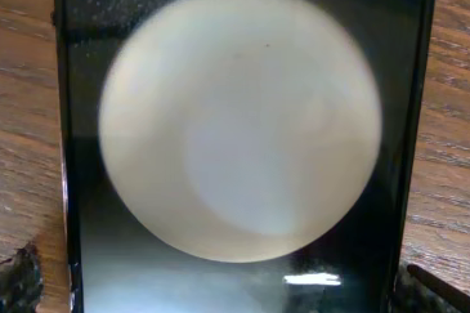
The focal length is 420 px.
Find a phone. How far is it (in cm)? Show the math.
Pixel: (241, 17)
Edges: (62, 135), (415, 135)
Apparent size = 415 - 62 = 353 px
True size ≈ 7.6 cm
Depth = focal length · true size / apparent size = 420 · 7.6 / 353 = 9.0 cm
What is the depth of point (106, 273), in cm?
9.5
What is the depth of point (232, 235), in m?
0.09
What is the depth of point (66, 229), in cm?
9.9
